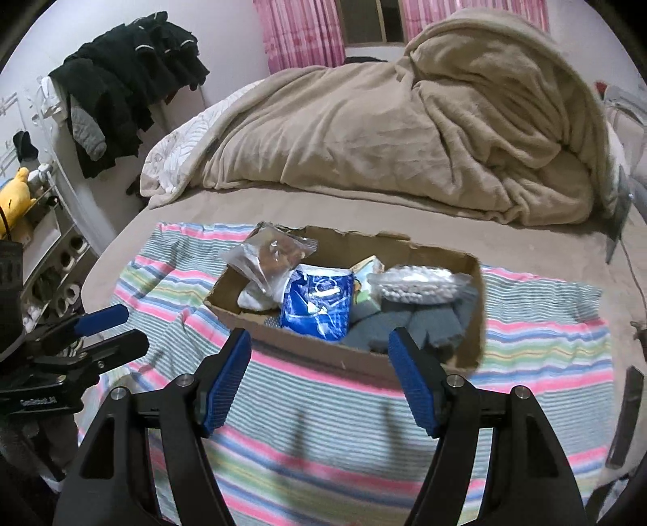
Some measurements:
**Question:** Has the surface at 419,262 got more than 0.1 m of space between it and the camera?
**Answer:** yes

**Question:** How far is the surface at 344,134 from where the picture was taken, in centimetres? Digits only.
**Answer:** 40.1

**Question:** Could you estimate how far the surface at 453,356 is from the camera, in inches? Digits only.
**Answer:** 7.6

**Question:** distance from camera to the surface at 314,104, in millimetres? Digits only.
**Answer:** 479

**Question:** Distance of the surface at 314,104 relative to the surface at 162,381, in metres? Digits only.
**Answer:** 0.580

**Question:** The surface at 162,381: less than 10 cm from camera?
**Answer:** no

